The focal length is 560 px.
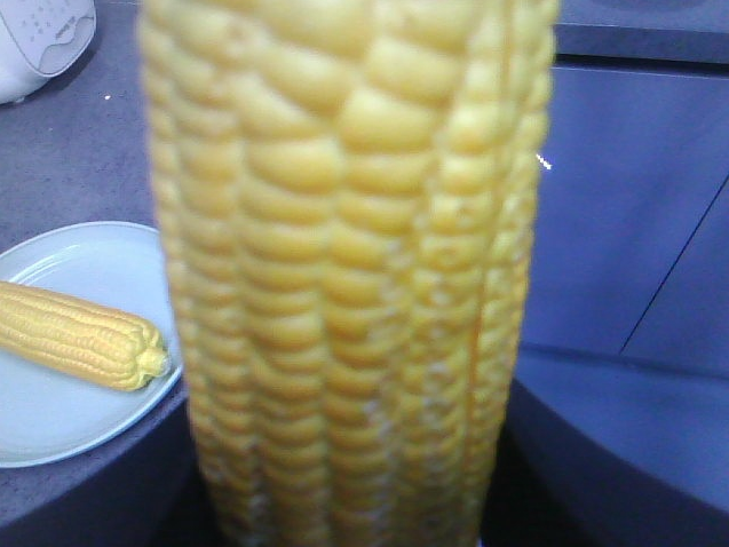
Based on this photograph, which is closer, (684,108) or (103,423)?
(103,423)

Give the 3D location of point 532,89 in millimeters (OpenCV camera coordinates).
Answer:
(20, -22, 66)

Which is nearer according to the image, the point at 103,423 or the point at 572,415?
the point at 103,423

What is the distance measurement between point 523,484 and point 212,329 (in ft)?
0.159

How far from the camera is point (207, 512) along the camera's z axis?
8.4 centimetres

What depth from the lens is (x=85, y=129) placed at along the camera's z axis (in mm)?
578

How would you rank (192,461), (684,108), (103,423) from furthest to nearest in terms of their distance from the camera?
1. (684,108)
2. (103,423)
3. (192,461)

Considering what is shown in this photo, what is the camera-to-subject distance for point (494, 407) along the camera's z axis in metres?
0.083

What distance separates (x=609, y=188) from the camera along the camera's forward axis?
78.9 centimetres

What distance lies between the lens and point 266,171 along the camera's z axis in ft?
0.195

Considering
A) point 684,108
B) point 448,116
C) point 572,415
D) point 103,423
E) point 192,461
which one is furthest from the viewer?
point 572,415

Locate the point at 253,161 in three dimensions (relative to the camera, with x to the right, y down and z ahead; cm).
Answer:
(-1.2, -1.2, 5.9)

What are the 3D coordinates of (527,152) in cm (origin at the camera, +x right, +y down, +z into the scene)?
(2.0, -1.5, 6.8)

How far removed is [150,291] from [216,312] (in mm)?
395

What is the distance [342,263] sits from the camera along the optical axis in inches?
2.50

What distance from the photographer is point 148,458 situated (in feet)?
0.265

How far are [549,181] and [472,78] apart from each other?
2.728 feet

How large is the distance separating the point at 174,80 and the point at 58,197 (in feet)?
1.745

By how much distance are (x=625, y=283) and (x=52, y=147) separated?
0.903m

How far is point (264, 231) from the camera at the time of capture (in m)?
0.062

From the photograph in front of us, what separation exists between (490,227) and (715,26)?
2.238ft

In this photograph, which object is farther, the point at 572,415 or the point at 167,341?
the point at 572,415

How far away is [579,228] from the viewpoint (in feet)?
2.881
